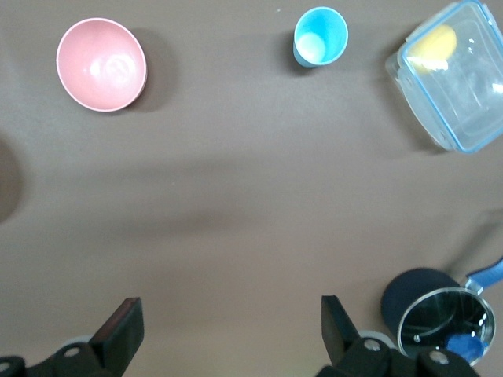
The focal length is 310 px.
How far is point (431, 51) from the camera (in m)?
0.460
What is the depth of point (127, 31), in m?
0.457
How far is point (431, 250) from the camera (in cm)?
58.0
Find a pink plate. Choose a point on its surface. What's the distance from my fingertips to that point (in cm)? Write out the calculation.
Where the fingertips would meet: pixel (233, 300), depth: about 16.4 cm
Pink plate: pixel (100, 58), depth: about 49.3 cm
Forward = object depth - fingertip depth = 49.3 - 16.4 = 32.9 cm
Right of the fingertips: about -24.0 cm
Down from the fingertips: about -27.5 cm
Distance = sqrt(forward^2 + right^2 + down^2) = sqrt(32.9^2 + (-24.0)^2 + (-27.5)^2) = 49.1 cm
